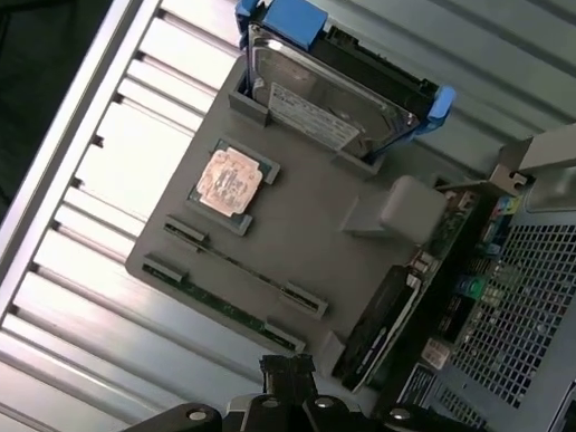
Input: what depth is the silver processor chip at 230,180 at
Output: Roughly 35.0 centimetres from the viewpoint.
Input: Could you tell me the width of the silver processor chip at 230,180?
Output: My estimate is 4.4 centimetres.
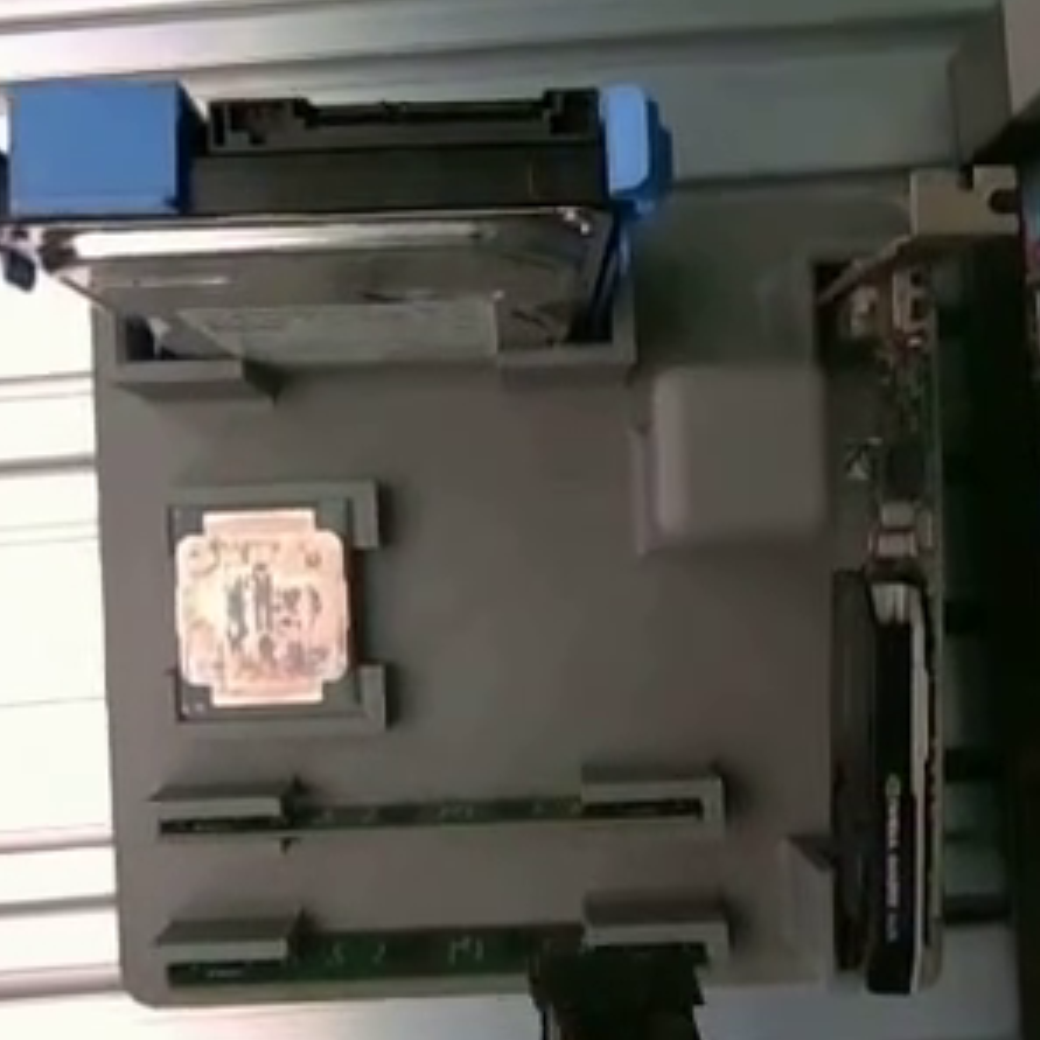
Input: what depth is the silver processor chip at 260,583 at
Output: Roughly 35.0 centimetres from the viewpoint.
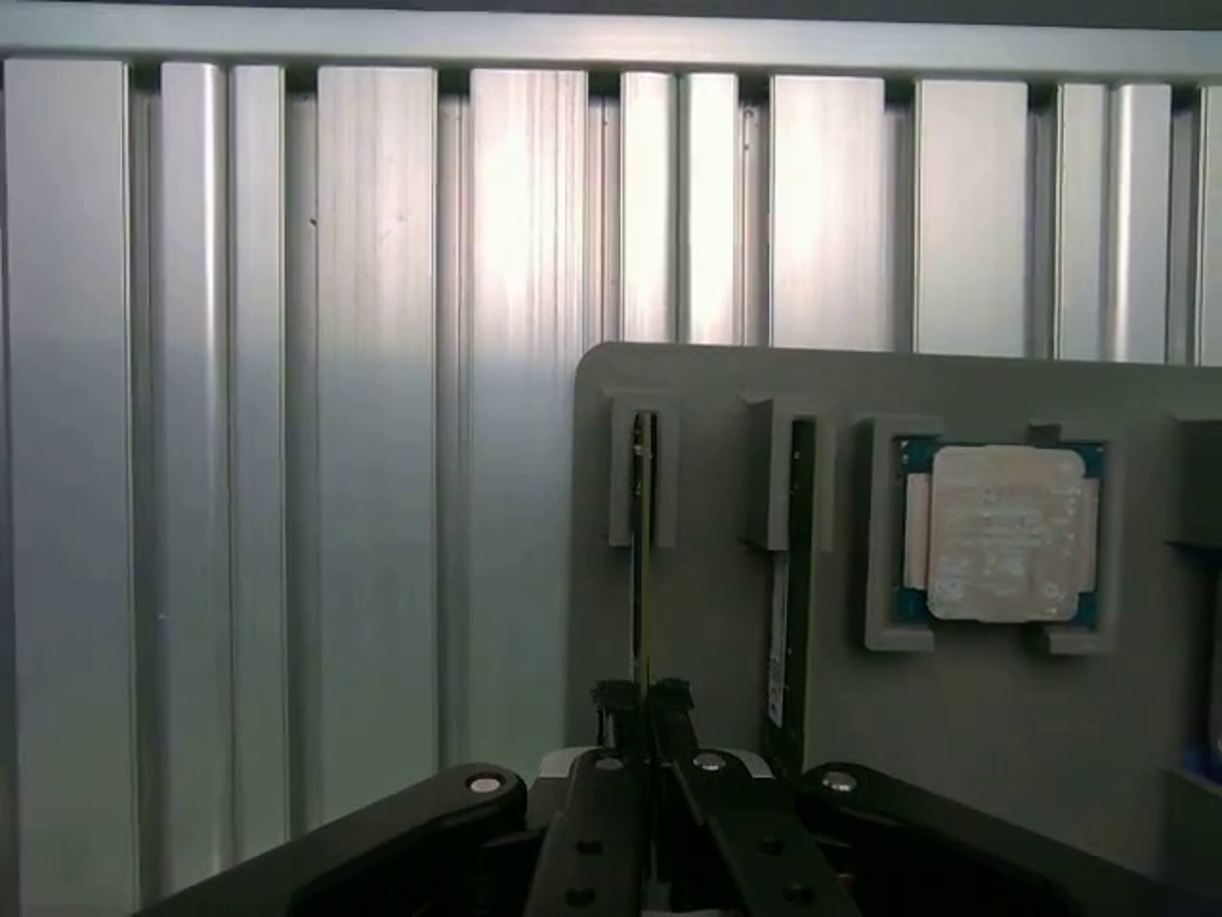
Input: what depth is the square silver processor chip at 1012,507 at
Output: Roughly 18.2 centimetres from the viewpoint.
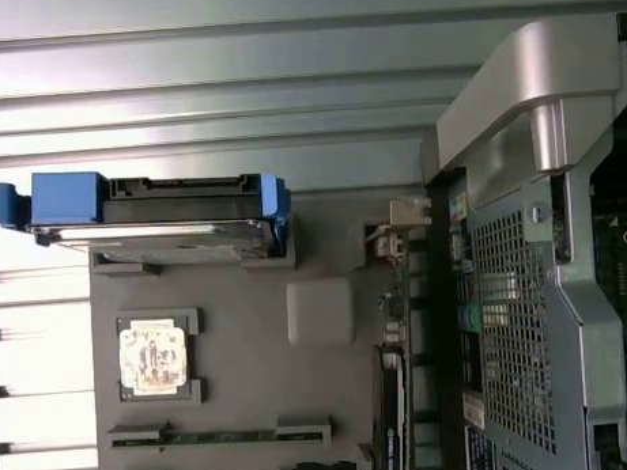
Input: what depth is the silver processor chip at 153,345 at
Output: Roughly 35.0 centimetres from the viewpoint.
